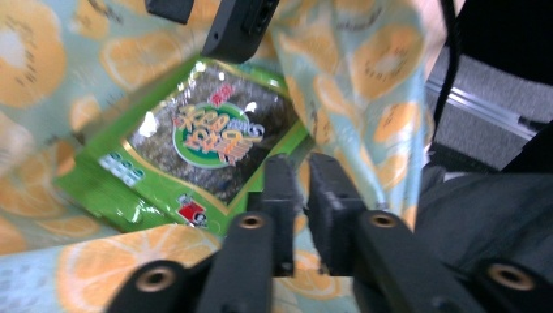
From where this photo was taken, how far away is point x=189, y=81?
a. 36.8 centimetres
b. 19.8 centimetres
b. 19.8 centimetres
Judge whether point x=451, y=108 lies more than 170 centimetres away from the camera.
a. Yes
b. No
b. No
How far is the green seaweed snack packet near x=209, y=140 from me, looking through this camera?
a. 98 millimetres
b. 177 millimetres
b. 177 millimetres
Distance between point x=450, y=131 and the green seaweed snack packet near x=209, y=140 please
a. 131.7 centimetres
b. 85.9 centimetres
a. 131.7 centimetres
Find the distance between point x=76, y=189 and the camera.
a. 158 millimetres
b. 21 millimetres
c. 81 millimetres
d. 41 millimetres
a. 158 millimetres
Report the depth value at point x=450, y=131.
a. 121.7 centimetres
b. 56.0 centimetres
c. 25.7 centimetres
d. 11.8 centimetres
a. 121.7 centimetres
